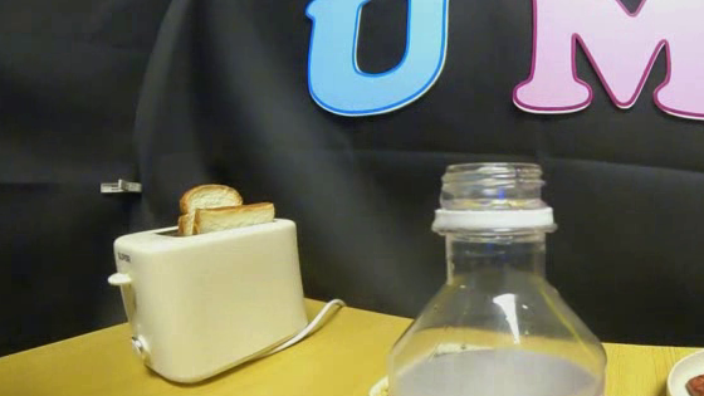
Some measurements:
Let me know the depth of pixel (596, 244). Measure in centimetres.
Somewhere near 47.2 centimeters.
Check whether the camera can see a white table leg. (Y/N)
N
